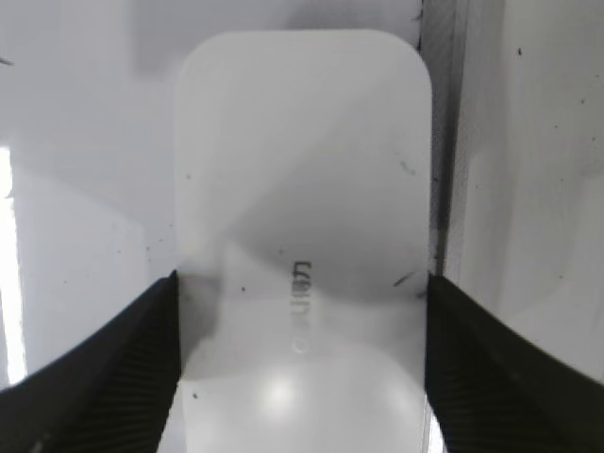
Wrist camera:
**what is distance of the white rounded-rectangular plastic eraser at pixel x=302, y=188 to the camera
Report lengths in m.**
~0.107 m

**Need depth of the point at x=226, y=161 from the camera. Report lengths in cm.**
~10.7 cm

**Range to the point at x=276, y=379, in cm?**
~11.1 cm

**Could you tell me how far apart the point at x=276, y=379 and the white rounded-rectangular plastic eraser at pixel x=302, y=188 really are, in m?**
~0.046 m

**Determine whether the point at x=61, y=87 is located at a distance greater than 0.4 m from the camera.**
nope

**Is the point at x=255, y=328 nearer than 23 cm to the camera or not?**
yep

